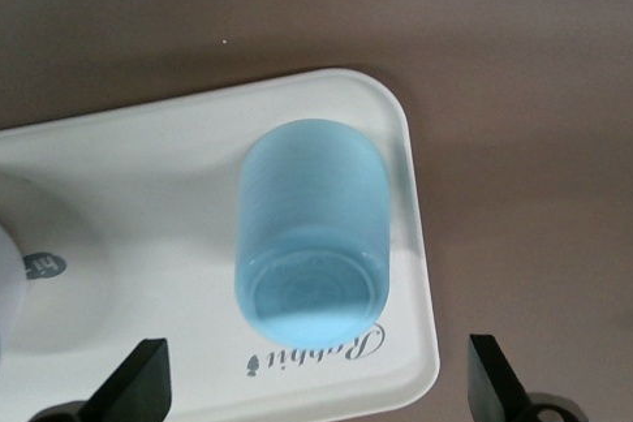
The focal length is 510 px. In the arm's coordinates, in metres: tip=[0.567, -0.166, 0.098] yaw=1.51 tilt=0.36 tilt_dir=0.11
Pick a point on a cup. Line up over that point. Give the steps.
Cup: pixel (313, 245)
Spot straight below the gripper: (321, 323)
Gap right in the picture: about -0.001 m
Gap up in the picture: about 0.029 m
Picture right, in the arm's axes = (cos(yaw), sin(yaw)) = (cos(1.51), sin(1.51)) = (0.061, 0.998)
Picture up, in the arm's axes = (-sin(yaw), cos(yaw)) = (-0.998, 0.061)
Move = gap right * picture right + gap up * picture up = -0.001 * (0.061, 0.998) + 0.029 * (-0.998, 0.061) = (-0.029, 0.001) m
New position = tip + move = (0.567, -0.166) + (-0.029, 0.001) = (0.538, -0.165) m
Length of the move = sqrt((-0.029)^2 + 0.001^2) = 0.029 m
Lined up already (within 0.02 m)? 0.029 >= 0.02, so no
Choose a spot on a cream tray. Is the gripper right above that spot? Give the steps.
Cream tray: pixel (126, 214)
Spot straight below the gripper: (321, 323)
Gap right in the picture: about -0.098 m
Gap up in the picture: about -0.008 m (measured parallel to the ground, though from here the point appears above the landing spot)
Picture right, in the arm's axes = (cos(yaw), sin(yaw)) = (cos(1.51), sin(1.51)) = (0.061, 0.998)
Picture up, in the arm's axes = (-sin(yaw), cos(yaw)) = (-0.998, 0.061)
Move = gap right * picture right + gap up * picture up = -0.098 * (0.061, 0.998) + (-0.008) * (-0.998, 0.061) = (0.002, -0.098) m
New position = tip + move = (0.567, -0.166) + (0.002, -0.098) = (0.569, -0.264) m
Length of the move = sqrt(0.002^2 + (-0.098)^2) = 0.098 m
Lined up (within 0.02 m)? 0.098 >= 0.02, so no
